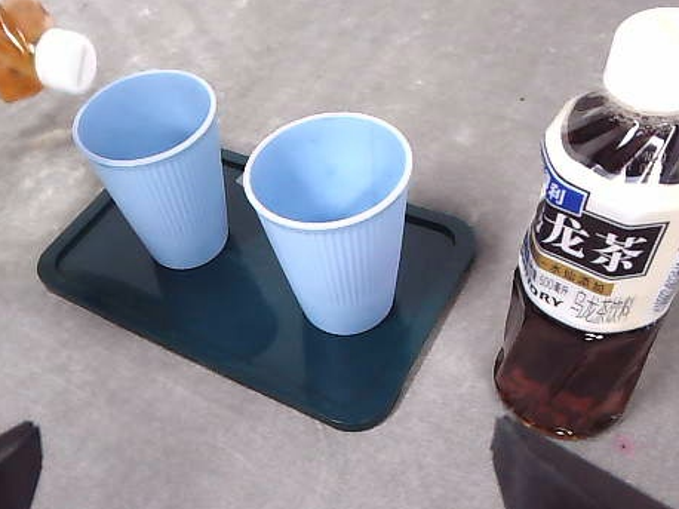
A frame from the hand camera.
the tray at (230, 315) is the destination; in depth from the camera, the dark bottle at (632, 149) goes farther
For the dark bottle to get to the tray at (230, 315), it must be dragged across the image to the left.
Toward the dark bottle, the tray at (230, 315) must move in the image in this vertical direction: up.
